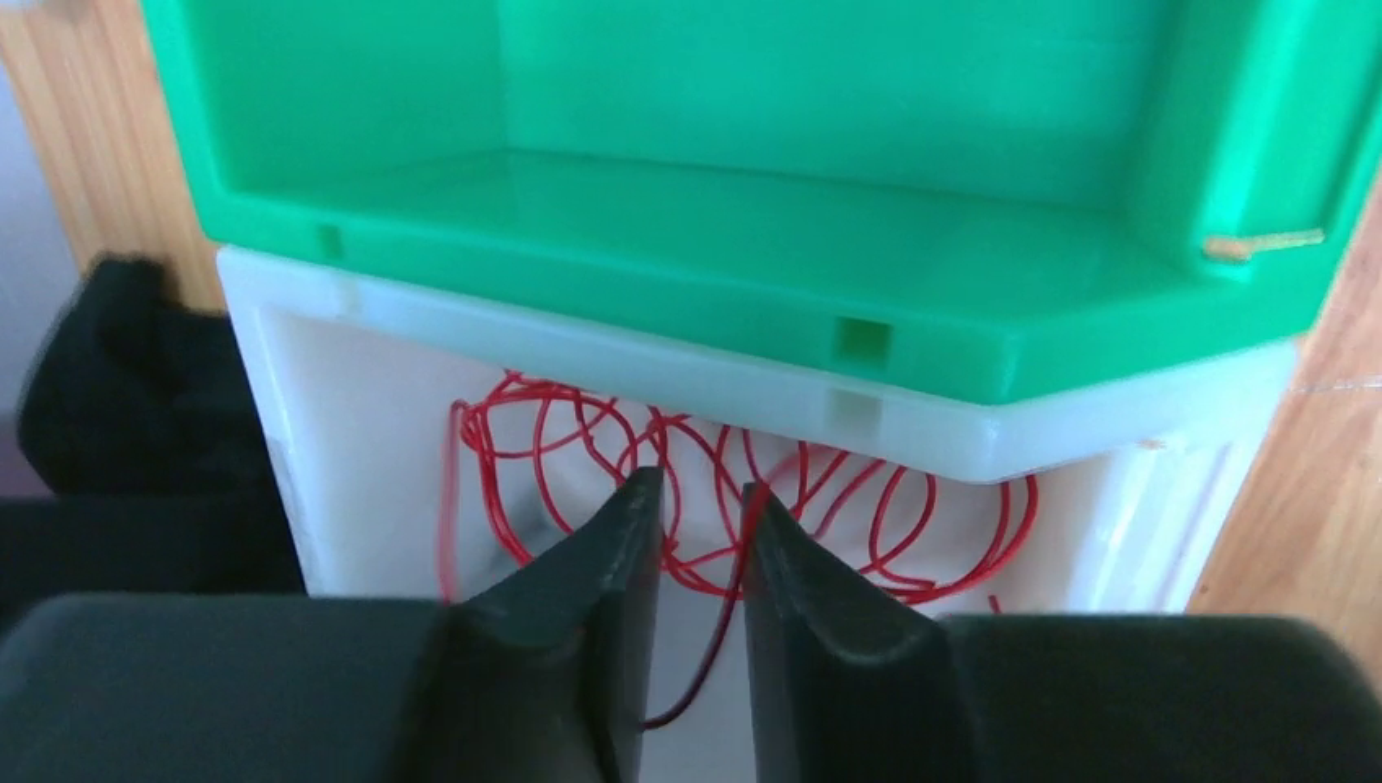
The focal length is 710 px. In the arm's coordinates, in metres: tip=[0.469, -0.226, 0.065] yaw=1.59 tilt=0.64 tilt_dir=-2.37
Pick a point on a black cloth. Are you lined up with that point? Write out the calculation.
Black cloth: pixel (140, 439)
Going straight down, the gripper lands at: (773, 415)
Offset right in the image ≈ -0.242 m
Offset up in the image ≈ -0.048 m
Image right, in the arm's axes = (cos(yaw), sin(yaw)) = (cos(1.59), sin(1.59)) = (-0.019, 1.000)
Image up, in the arm's axes = (-sin(yaw), cos(yaw)) = (-1.000, -0.019)
Move = offset right × image right + offset up × image up = -0.242 × (-0.019, 1.000) + (-0.048) × (-1.000, -0.019) = (0.053, -0.241) m
Goal = tip + move = (0.469, -0.226) + (0.053, -0.241) = (0.522, -0.467) m
Length of the move = √(0.053² + (-0.241)²) = 0.247 m
Lined up (within 0.02 m)? 0.247 ≥ 0.02, so no
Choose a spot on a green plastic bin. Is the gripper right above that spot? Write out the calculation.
Green plastic bin: pixel (895, 191)
Going straight down, the gripper lands at: (773, 415)
Offset right in the image ≈ 0.026 m
Offset up in the image ≈ 0.059 m
Image right, in the arm's axes = (cos(yaw), sin(yaw)) = (cos(1.59), sin(1.59)) = (-0.019, 1.000)
Image up, in the arm's axes = (-sin(yaw), cos(yaw)) = (-1.000, -0.019)
Move = offset right × image right + offset up × image up = 0.026 × (-0.019, 1.000) + 0.059 × (-1.000, -0.019) = (-0.059, 0.025) m
Goal = tip + move = (0.469, -0.226) + (-0.059, 0.025) = (0.410, -0.201) m
Length of the move = √((-0.059)² + 0.025²) = 0.064 m
Lined up (within 0.02 m)? 0.064 ≥ 0.02, so no
